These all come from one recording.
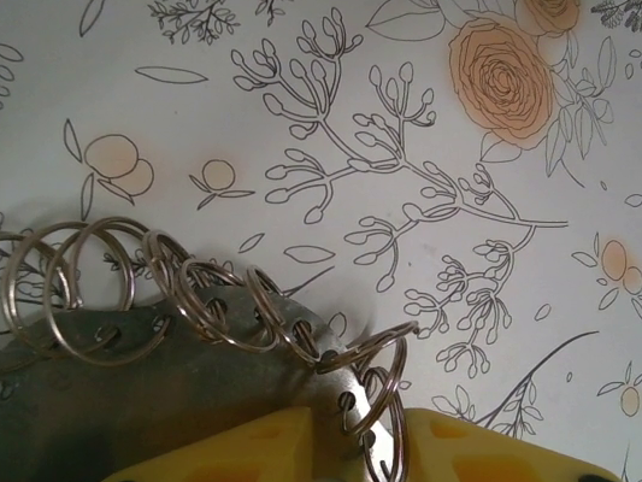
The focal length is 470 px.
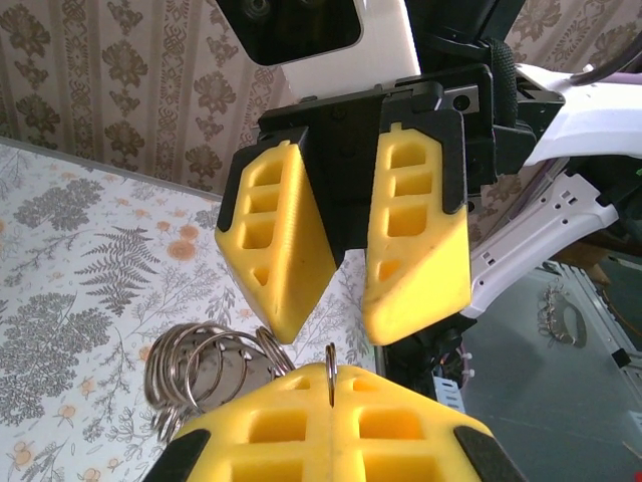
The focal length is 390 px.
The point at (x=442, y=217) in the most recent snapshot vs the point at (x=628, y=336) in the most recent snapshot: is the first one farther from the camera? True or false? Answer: false
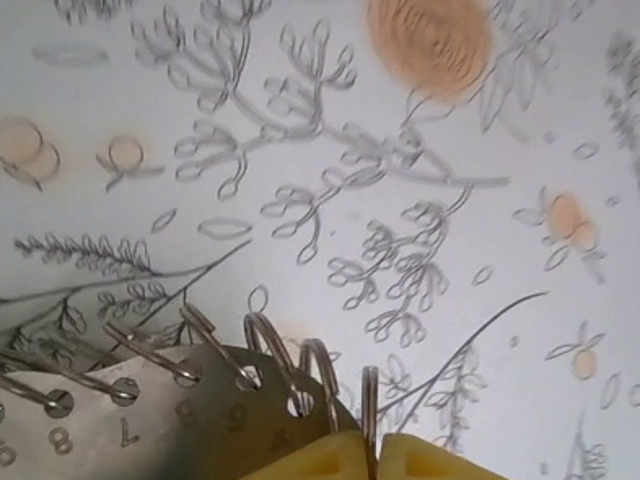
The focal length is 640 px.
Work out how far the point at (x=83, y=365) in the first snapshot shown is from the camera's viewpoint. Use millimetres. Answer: 86 mm
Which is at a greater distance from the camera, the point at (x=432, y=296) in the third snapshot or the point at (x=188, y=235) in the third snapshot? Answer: the point at (x=432, y=296) in the third snapshot
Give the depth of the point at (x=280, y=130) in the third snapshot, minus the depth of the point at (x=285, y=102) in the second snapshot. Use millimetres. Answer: -499 mm
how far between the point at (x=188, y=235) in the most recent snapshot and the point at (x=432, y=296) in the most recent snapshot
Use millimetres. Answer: 62 mm
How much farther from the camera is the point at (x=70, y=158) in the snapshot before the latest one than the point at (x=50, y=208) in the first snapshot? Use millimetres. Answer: 557 mm
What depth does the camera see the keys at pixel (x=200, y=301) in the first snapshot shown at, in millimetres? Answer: 91 mm
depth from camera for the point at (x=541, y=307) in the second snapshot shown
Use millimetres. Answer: 784 mm
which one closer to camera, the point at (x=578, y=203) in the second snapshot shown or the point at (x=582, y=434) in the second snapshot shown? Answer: the point at (x=578, y=203) in the second snapshot shown
